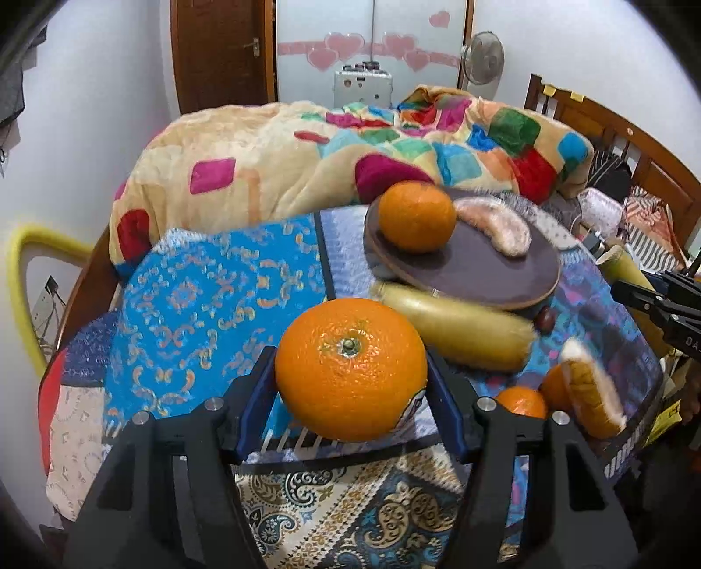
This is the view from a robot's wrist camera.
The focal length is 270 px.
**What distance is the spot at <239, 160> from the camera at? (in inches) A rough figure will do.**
The depth is 17 inches.

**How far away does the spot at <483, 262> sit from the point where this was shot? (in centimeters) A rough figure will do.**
The depth is 22 centimeters.

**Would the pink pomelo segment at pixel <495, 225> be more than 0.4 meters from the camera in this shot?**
no

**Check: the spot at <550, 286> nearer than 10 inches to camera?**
yes

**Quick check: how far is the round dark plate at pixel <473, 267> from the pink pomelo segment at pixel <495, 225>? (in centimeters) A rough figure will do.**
About 6 centimeters apart.

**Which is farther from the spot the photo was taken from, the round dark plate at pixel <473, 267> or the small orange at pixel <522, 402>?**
The round dark plate.

